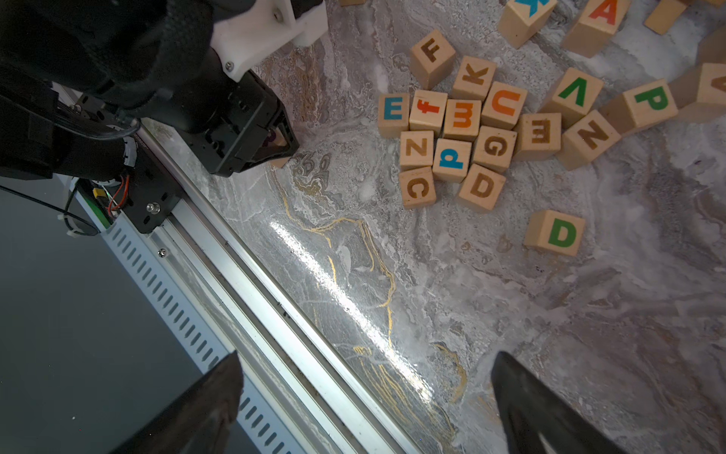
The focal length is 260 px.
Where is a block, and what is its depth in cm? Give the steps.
Location: (432, 52)
Endpoints: (418, 42), (445, 77)
Apparent span = √((445 - 418)² + (77 - 42)²) = 44 px
Real span ≈ 3.9 cm
Depth = focal length × real span / apparent span = 260 × 3.9 / 44 = 23.0 cm
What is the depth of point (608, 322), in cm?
22.1
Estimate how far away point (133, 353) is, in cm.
30.6
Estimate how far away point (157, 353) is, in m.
0.300
